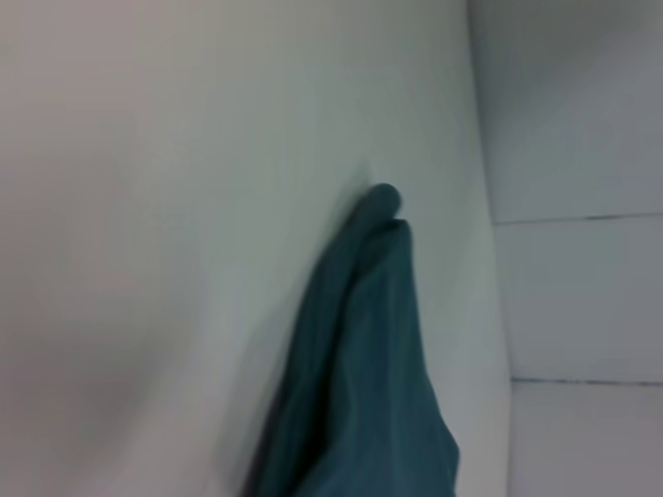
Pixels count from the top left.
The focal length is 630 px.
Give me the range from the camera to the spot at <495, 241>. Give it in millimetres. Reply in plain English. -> The distance between the lens and the spot at <495, 241> is 1098 mm.
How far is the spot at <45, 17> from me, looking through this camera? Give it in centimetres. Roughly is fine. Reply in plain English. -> The spot at <45, 17> lies at roughly 15 cm from the camera.
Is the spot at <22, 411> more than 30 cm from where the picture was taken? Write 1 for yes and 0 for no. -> 0
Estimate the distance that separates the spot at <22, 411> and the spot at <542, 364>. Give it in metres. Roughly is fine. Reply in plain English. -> A string stretched from the spot at <22, 411> to the spot at <542, 364> would measure 1.24 m.
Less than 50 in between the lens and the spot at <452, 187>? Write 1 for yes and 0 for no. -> 1
